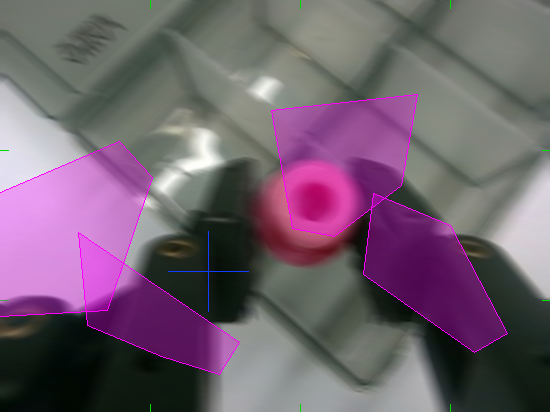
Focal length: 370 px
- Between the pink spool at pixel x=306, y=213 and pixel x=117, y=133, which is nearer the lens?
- The pink spool at pixel x=306, y=213
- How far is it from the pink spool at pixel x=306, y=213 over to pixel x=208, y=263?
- Roughly 34 mm
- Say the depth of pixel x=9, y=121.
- Roughly 165 mm
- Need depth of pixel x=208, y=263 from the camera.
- Roughly 69 mm
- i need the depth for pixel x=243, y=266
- Roughly 78 mm
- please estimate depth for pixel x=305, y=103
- Roughly 169 mm
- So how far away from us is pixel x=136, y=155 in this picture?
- Roughly 161 mm
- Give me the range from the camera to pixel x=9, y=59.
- Roughly 155 mm
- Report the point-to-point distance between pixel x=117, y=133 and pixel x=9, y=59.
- Roughly 52 mm
